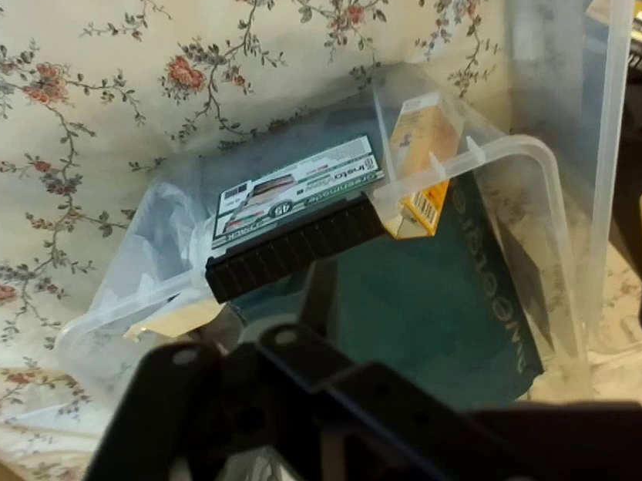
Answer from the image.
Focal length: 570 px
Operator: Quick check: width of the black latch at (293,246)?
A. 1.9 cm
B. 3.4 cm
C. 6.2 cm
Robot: B.
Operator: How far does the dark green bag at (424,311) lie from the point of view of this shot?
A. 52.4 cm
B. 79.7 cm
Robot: A.
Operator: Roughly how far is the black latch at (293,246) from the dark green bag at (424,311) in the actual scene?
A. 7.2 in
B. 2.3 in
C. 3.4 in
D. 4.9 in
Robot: A.
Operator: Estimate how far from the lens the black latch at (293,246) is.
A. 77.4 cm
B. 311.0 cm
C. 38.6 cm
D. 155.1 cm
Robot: C.
